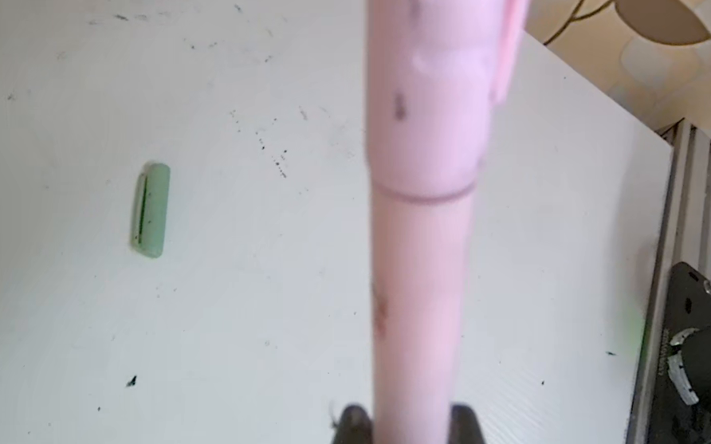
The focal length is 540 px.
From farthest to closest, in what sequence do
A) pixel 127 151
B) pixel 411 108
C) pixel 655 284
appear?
pixel 655 284, pixel 127 151, pixel 411 108

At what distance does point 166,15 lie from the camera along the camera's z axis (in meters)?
0.424

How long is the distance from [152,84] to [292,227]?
14.2 centimetres

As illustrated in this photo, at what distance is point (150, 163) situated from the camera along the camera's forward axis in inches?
14.59

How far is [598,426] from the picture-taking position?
397 millimetres

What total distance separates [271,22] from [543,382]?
34.9 centimetres

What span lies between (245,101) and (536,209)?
26.4 centimetres

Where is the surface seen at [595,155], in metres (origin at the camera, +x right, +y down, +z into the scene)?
(0.246, -0.064, 0.521)

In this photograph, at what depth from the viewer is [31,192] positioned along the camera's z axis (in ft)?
1.117

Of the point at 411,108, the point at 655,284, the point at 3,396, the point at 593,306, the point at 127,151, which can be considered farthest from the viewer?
the point at 655,284

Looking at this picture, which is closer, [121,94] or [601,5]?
[121,94]

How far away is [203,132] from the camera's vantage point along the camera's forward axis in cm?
39.2

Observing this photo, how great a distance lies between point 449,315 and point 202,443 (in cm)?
28.4

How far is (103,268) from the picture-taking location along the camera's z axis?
33.6 cm

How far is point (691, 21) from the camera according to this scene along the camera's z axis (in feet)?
1.743

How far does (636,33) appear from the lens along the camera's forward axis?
1.880 feet

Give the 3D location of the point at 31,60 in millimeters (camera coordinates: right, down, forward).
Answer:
(-218, -105, 374)

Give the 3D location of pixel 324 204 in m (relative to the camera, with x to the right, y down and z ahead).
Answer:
(-0.021, -0.014, 0.400)

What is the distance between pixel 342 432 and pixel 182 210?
11.69 inches

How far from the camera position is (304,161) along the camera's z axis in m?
0.410

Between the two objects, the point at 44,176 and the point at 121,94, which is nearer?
the point at 44,176

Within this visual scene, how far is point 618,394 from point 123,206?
0.376 metres
